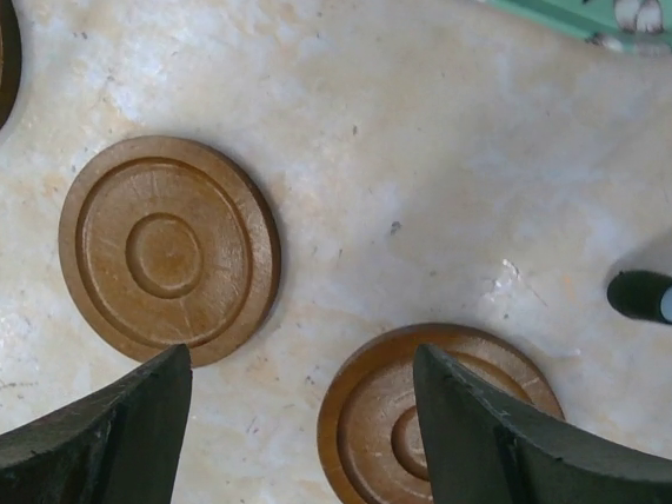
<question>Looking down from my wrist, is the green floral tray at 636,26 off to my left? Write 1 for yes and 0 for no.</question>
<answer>0</answer>
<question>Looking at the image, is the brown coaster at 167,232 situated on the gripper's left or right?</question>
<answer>The brown coaster at 167,232 lies to the gripper's left.</answer>
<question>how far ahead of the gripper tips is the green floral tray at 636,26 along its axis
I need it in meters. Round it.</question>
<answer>Only counting the approach direction, the green floral tray at 636,26 is forward of the fingertip plane by 0.11 m.</answer>
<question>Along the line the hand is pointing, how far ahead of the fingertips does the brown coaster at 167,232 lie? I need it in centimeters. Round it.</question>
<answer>The fingertips would draw level with the brown coaster at 167,232 after a forward move of 9 cm.</answer>
